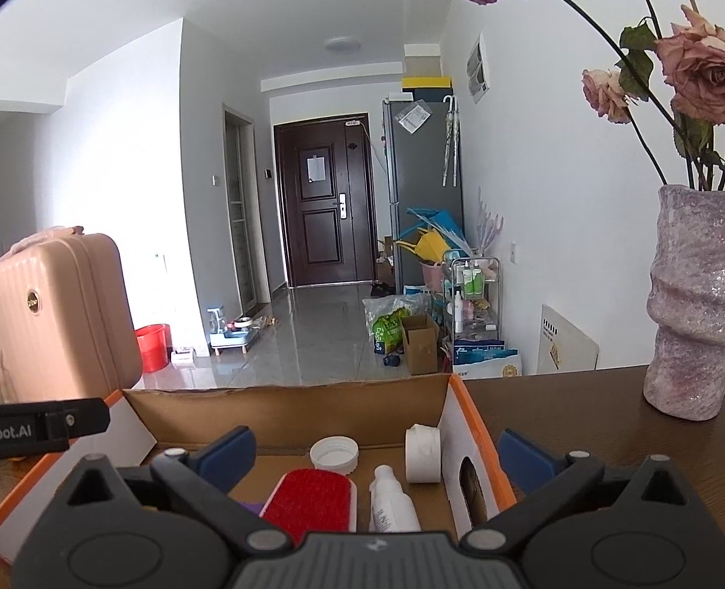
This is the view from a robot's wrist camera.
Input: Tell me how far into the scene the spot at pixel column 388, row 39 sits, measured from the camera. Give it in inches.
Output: roughly 122.0 inches
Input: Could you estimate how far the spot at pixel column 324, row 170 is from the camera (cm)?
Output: roughly 445.0 centimetres
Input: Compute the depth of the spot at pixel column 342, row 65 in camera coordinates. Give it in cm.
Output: roughly 378.8 centimetres
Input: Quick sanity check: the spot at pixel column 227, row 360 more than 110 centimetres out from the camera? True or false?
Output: true
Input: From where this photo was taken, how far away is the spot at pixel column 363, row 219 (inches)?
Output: roughly 179.6 inches
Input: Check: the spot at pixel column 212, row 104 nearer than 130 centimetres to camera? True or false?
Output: false
